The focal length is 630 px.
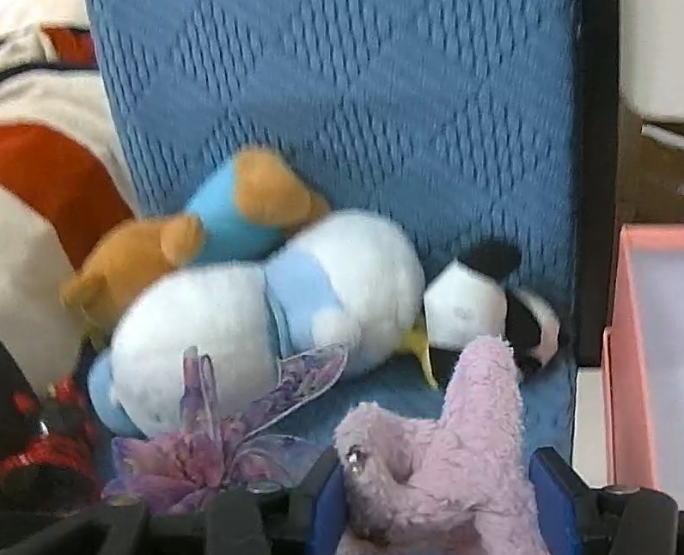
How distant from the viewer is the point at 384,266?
0.387 m

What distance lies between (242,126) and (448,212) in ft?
0.516

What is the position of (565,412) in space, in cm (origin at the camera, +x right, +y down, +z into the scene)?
(14.3, 8.7, 38.6)

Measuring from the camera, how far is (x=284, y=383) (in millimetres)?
387

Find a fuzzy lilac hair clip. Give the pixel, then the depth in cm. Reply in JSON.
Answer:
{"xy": [471, 440], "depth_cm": 13.1}

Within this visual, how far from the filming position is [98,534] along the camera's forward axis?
8.2 centimetres

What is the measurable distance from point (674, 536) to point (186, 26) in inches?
16.55

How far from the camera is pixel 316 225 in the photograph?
1.364ft

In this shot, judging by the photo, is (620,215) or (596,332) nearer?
(620,215)

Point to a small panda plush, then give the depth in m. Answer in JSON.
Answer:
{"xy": [497, 311], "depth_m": 0.369}

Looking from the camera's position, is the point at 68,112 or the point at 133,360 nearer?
the point at 133,360

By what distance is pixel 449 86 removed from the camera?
14.55 inches

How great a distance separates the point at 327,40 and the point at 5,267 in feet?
0.939

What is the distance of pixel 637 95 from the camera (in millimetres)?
312

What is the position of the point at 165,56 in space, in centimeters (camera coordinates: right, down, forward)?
(-12.8, -15.6, 42.3)

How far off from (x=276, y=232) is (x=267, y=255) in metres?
0.018

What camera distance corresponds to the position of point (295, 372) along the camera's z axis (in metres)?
0.384

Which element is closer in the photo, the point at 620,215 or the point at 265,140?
the point at 620,215

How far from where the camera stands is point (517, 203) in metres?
0.398
